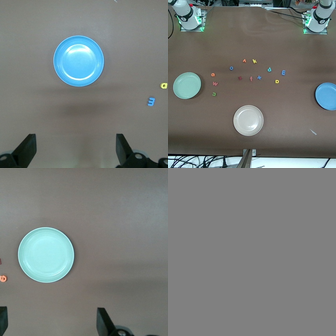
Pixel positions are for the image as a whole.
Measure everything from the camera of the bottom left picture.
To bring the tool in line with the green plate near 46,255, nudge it left.
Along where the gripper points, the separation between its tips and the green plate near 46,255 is 40 cm.
